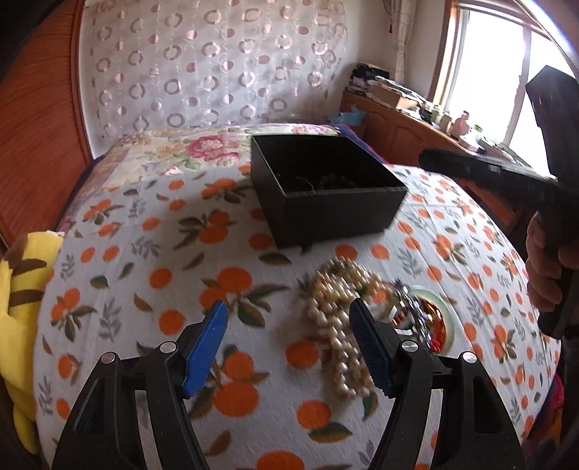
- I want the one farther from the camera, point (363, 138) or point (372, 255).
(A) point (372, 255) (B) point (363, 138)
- B
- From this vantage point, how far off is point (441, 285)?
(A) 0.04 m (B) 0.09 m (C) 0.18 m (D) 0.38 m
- C
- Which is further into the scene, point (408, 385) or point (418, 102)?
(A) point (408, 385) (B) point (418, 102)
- B
